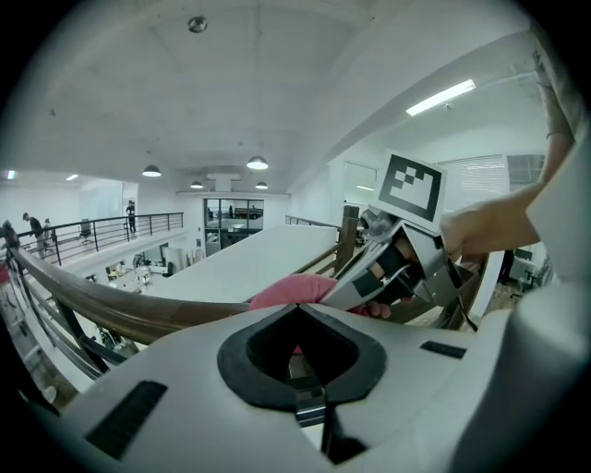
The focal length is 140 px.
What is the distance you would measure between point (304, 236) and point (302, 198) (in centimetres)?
346.0

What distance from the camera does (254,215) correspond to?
25.506 ft

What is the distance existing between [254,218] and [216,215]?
2244 millimetres

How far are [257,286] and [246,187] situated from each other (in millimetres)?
6376

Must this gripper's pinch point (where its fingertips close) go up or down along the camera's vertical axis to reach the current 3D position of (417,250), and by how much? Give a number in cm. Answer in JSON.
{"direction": "up", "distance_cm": 4.0}

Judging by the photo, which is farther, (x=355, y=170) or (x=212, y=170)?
(x=212, y=170)

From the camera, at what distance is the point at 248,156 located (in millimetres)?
5024

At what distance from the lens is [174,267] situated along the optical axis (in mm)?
6594

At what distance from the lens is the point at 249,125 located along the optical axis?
10.498 feet

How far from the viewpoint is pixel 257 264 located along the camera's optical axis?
1.741m

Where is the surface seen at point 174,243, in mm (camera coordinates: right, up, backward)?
(-7101, -448, -6696)

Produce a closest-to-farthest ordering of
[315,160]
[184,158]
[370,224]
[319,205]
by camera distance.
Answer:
1. [370,224]
2. [315,160]
3. [319,205]
4. [184,158]

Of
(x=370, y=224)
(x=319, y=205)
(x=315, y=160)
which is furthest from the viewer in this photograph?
(x=319, y=205)

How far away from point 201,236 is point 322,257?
25.357 feet

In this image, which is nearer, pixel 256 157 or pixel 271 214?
pixel 256 157

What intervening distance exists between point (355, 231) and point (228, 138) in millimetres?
4686

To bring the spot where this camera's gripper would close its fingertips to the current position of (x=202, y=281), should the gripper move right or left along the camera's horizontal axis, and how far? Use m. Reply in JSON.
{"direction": "left", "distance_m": 1.276}

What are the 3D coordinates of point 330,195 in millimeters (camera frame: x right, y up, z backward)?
(706, 845, -2816)

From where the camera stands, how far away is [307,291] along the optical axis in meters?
0.165

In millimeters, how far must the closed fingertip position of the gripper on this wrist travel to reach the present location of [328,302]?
53

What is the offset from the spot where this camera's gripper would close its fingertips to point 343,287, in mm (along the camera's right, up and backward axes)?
(42, -1, -28)

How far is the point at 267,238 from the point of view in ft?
5.672

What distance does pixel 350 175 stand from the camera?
9.494ft

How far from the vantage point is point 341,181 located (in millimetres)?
2778

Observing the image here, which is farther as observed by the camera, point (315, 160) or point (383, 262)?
point (315, 160)

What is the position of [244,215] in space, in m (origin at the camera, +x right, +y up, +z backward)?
(-2.972, 1.150, -7.683)

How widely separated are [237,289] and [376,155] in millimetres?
3822
